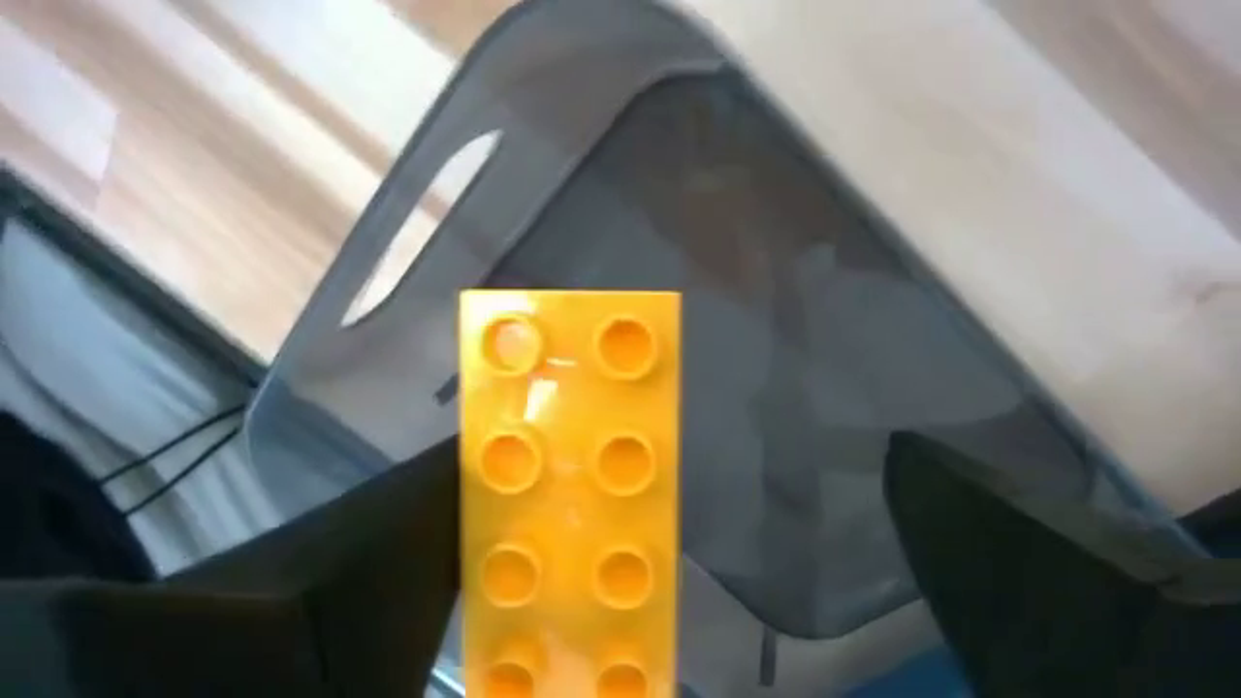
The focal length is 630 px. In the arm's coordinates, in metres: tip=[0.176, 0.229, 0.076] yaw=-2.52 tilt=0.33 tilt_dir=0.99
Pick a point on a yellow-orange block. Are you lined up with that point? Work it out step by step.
Yellow-orange block: pixel (572, 483)
Going straight down, the gripper lands at: (689, 460)
Offset right in the picture ≈ -0.012 m
Offset up in the picture ≈ 0.010 m, ignoring height (the point only appears below the landing spot because of the viewpoint)
Picture right, in the arm's axes = (cos(yaw), sin(yaw)) = (cos(-2.52), sin(-2.52)) = (-0.813, -0.582)
Picture up, in the arm's axes = (-sin(yaw), cos(yaw)) = (0.582, -0.813)
Move = offset right × picture right + offset up × picture up = -0.012 × (-0.813, -0.582) + 0.010 × (0.582, -0.813) = (0.016, -0.001) m
Target = tip + move = (0.176, 0.229) + (0.016, -0.001) = (0.192, 0.228) m
Length of the move = √(0.016² + (-0.001)²) = 0.016 m
Lined up (within 0.02 m)? 0.016 < 0.02, so yes
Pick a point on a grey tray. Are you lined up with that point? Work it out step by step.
Grey tray: pixel (815, 427)
Going straight down, the gripper lands at: (689, 460)
Offset right in the picture ≈ 0.023 m
Offset up in the picture ≈ -0.046 m, ignoring height (the point only appears above the landing spot because of the viewpoint)
Picture right, in the arm's axes = (cos(yaw), sin(yaw)) = (cos(-2.52), sin(-2.52)) = (-0.813, -0.582)
Picture up, in the arm's axes = (-sin(yaw), cos(yaw)) = (0.582, -0.813)
Move = offset right × picture right + offset up × picture up = 0.023 × (-0.813, -0.582) + (-0.046) × (0.582, -0.813) = (-0.045, 0.024) m
Target = tip + move = (0.176, 0.229) + (-0.045, 0.024) = (0.131, 0.253) m
Length of the move = √((-0.045)² + 0.024²) = 0.051 m
Lined up (within 0.02 m)? 0.051 ≥ 0.02, so no
